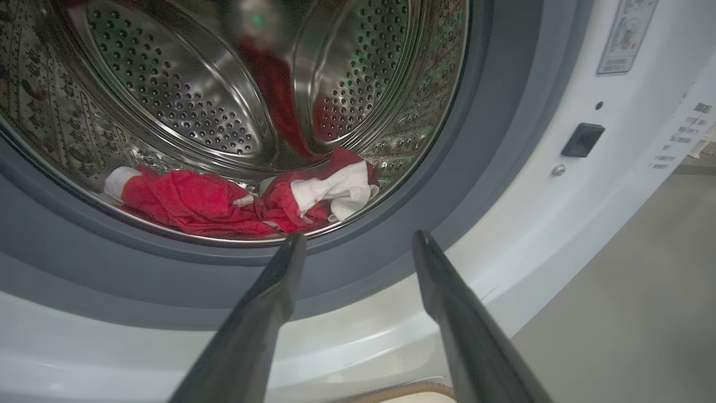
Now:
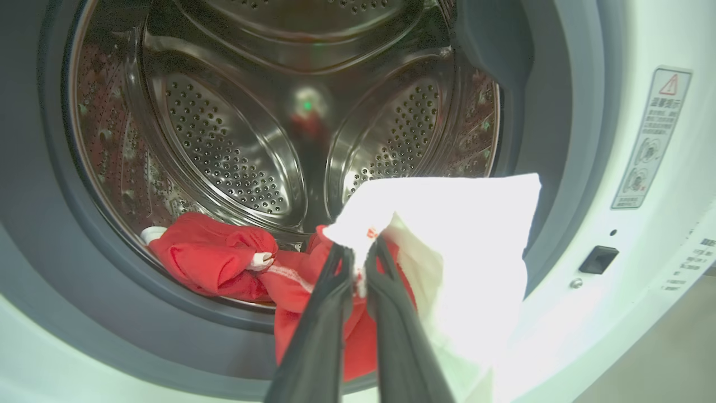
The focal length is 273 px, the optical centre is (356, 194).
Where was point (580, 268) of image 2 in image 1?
[563, 152]
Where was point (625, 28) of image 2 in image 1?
out of view
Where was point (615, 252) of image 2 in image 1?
[601, 129]
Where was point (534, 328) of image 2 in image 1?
[516, 224]
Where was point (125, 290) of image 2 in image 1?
[92, 247]
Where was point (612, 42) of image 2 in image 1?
out of view
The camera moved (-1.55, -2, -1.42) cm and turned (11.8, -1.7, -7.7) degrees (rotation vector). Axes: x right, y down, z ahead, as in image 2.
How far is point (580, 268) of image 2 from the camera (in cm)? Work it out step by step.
Match in image 1: (563, 152)
Lens distortion: too large to triangulate
Depth ≈ 14.6 cm
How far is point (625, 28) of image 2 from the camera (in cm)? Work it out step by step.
Match in image 1: out of view, so can't triangulate
Depth ≈ 8.2 cm
